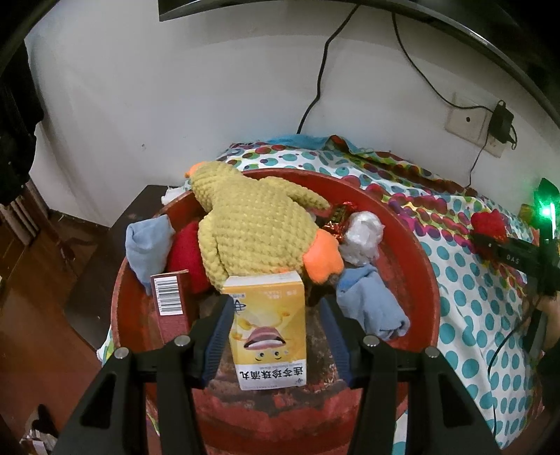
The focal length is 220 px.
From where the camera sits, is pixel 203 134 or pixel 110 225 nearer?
pixel 203 134

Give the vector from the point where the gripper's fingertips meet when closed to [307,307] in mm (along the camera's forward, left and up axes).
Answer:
(70, -31, -30)

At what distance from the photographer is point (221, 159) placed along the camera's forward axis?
1.167 ft

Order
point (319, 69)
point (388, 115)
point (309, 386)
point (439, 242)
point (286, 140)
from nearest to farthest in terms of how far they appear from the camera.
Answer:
point (309, 386) < point (439, 242) < point (319, 69) < point (388, 115) < point (286, 140)

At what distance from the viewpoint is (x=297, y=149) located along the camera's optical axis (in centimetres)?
35.2

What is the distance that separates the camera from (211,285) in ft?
0.65

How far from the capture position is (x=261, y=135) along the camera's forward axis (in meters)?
0.41

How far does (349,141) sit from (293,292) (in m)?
0.35

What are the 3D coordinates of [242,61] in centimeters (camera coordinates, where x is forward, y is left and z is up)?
(29.5, 6.3, 33.7)

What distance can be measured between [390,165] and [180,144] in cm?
49.7

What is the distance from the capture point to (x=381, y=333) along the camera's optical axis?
0.14 metres

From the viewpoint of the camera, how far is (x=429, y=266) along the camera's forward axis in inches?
7.10

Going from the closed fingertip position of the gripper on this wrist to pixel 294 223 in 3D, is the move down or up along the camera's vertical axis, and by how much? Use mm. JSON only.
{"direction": "up", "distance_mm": 48}

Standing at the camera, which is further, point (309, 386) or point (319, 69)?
point (319, 69)

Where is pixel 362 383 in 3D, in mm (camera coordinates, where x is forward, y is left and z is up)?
(61, -31, -52)

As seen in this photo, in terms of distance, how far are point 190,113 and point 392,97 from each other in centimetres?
42.5

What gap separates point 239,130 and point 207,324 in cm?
43.4

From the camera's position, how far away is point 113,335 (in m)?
0.14

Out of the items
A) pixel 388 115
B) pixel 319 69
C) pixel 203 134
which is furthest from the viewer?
pixel 203 134

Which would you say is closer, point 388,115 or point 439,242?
point 439,242

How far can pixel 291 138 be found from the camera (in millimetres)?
386

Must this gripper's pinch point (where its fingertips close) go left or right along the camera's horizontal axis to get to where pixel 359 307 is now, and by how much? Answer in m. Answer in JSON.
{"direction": "right", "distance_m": 0.065}

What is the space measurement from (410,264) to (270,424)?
0.698ft

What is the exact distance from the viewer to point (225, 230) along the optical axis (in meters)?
0.17

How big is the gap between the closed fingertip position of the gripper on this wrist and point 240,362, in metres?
0.06

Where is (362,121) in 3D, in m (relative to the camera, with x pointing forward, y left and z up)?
(0.334, -0.162, 0.223)

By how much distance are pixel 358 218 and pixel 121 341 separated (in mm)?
272
